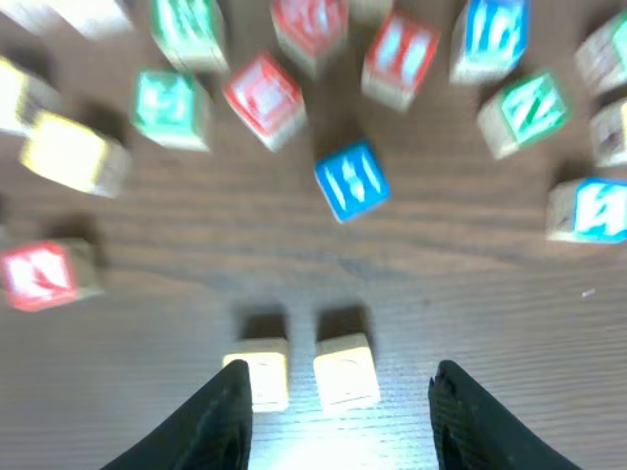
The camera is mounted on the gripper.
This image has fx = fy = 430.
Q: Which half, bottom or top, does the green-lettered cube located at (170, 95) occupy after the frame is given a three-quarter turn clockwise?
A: bottom
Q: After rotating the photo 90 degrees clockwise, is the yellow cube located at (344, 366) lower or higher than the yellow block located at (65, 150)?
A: lower
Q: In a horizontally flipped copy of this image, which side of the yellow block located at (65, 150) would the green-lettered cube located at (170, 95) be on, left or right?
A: left
